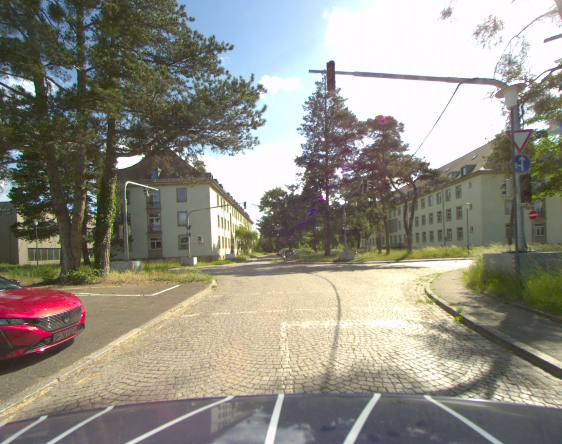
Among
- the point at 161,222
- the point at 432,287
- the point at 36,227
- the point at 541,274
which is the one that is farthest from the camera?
the point at 161,222

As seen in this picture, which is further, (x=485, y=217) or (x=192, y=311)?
(x=485, y=217)

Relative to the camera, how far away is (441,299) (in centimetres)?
787

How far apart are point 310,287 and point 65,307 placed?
840 cm

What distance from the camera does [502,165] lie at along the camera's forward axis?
472 inches

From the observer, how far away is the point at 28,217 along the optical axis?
36354 mm

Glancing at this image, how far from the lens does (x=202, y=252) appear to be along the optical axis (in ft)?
137

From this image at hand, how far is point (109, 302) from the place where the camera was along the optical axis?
31.1ft

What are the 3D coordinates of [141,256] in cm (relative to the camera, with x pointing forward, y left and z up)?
(4169, 2056, -518)

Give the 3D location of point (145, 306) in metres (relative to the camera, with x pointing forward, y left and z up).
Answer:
(8.75, 4.28, -2.68)

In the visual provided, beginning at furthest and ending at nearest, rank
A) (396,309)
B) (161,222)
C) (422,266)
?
1. (161,222)
2. (422,266)
3. (396,309)

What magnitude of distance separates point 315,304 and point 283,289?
3442mm

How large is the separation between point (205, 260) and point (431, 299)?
3685 cm

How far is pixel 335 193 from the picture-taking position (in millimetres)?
39407

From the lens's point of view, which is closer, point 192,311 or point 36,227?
point 192,311

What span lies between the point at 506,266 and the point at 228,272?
1709 centimetres

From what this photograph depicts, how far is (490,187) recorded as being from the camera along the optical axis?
140ft

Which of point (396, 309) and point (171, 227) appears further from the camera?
point (171, 227)

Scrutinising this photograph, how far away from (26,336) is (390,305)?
7653 mm

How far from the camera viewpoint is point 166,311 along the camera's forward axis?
26.6 feet

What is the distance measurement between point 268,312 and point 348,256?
24038mm

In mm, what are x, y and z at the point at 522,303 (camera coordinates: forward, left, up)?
(6267, -5479, -1859)

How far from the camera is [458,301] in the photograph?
7.50 m
